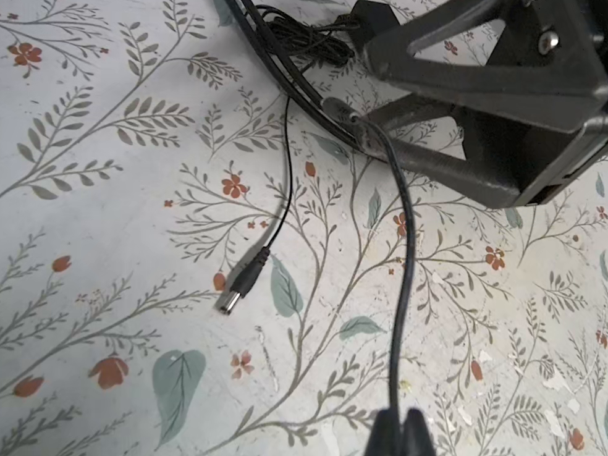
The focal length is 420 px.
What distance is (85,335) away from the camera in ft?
0.631

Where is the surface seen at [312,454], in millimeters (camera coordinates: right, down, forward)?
(7, 94, 196)

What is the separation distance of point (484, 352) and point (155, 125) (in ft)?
0.735

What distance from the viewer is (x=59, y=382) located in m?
0.184

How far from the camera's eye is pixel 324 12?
13.02 inches

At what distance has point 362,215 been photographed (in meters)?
0.259

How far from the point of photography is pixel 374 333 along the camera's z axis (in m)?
0.228

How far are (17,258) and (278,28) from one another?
0.628ft

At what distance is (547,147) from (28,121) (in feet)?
0.764

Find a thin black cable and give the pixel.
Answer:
(406, 275)

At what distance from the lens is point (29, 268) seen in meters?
0.197

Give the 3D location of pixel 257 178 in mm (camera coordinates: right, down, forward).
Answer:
(-23, -27, 247)

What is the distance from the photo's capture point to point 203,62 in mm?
270

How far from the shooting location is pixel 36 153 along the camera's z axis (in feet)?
0.712

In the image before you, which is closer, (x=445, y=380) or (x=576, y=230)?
(x=445, y=380)

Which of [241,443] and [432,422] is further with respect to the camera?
[432,422]

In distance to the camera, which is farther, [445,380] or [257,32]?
[257,32]

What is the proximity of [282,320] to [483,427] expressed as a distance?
12.5 cm
